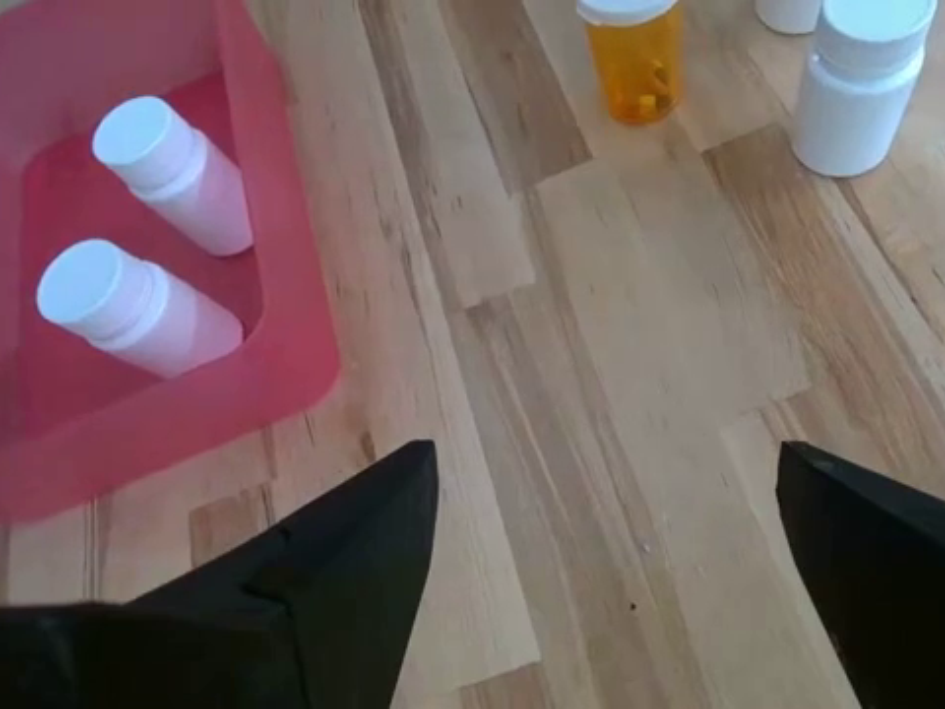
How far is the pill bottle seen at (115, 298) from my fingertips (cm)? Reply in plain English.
The separation between the fingertips and the pill bottle seen at (115, 298) measures 21.7 centimetres.

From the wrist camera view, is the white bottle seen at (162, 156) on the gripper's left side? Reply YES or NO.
YES.

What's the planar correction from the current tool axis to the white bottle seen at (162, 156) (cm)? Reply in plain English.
To center the white bottle seen at (162, 156) on the tool axis, the gripper moves 17.5 centimetres to the left and 4.1 centimetres up.

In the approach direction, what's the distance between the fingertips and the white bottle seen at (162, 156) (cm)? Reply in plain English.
Along the tool axis, the white bottle seen at (162, 156) sits beyond the tool tip by 17.9 centimetres.

